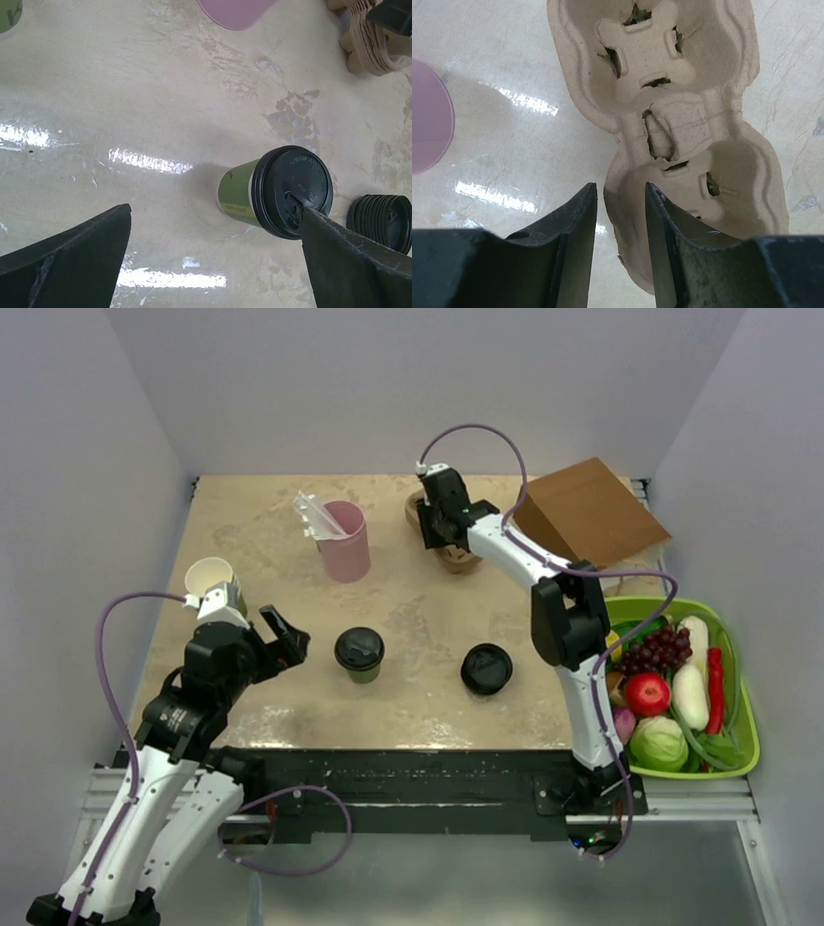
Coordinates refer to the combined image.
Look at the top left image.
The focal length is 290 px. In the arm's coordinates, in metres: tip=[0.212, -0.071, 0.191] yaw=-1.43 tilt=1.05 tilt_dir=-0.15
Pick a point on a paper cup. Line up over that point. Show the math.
Paper cup: pixel (2, 9)
Going straight down, the gripper lands at: (143, 208)
Gap right in the picture ≈ -0.126 m
Gap up in the picture ≈ 0.156 m
Picture right, in the arm's axes = (cos(yaw), sin(yaw)) = (cos(-1.43), sin(-1.43)) = (0.140, -0.990)
Picture up, in the arm's axes = (-sin(yaw), cos(yaw)) = (0.990, 0.140)
Move = gap right × picture right + gap up × picture up = -0.126 × (0.140, -0.990) + 0.156 × (0.990, 0.140) = (0.137, 0.147) m
Goal = tip + move = (0.212, -0.071) + (0.137, 0.147) = (0.349, 0.076) m
Length of the move = √(0.137² + 0.147²) = 0.201 m
Lined up before the move (within 0.02 m)? 0.201 ≥ 0.02, so no
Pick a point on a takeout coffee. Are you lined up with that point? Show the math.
Takeout coffee: pixel (237, 196)
Going straight down, the gripper lands at: (143, 208)
Gap right in the picture ≈ 0.078 m
Gap up in the picture ≈ 0.012 m
Picture right, in the arm's axes = (cos(yaw), sin(yaw)) = (cos(-1.43), sin(-1.43)) = (0.140, -0.990)
Picture up, in the arm's axes = (-sin(yaw), cos(yaw)) = (0.990, 0.140)
Move = gap right × picture right + gap up × picture up = 0.078 × (0.140, -0.990) + 0.012 × (0.990, 0.140) = (0.023, -0.076) m
Goal = tip + move = (0.212, -0.071) + (0.023, -0.076) = (0.235, -0.147) m
Length of the move = √(0.023² + (-0.076)²) = 0.079 m
Lined up (within 0.02 m)? 0.079 ≥ 0.02, so no
